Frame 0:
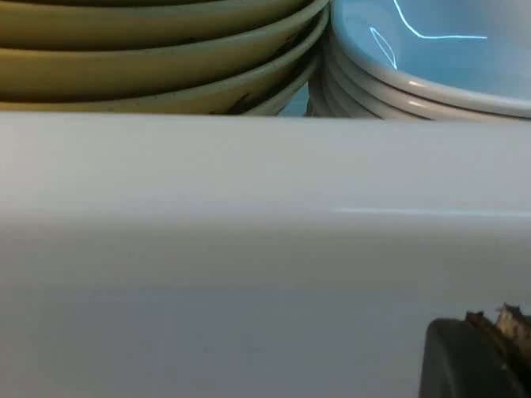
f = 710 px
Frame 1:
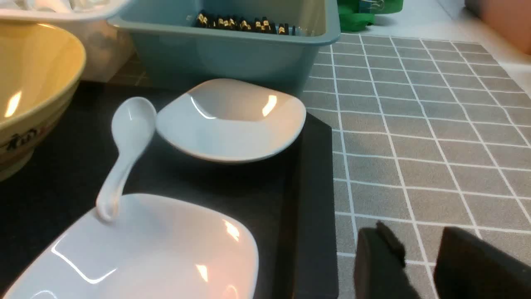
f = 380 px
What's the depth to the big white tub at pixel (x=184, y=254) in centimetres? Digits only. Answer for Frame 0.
12.7
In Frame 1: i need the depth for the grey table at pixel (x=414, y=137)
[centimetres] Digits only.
37.9
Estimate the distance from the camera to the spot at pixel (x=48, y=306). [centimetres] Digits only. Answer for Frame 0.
13.4
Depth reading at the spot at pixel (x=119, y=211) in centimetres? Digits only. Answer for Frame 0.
12.4
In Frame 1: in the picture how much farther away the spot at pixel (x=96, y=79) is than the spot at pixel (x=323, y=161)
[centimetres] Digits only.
13.6
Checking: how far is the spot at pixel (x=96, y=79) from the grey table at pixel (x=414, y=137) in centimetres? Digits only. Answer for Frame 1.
35.3
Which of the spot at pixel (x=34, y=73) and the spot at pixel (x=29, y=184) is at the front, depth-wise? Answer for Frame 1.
spot at pixel (x=29, y=184)
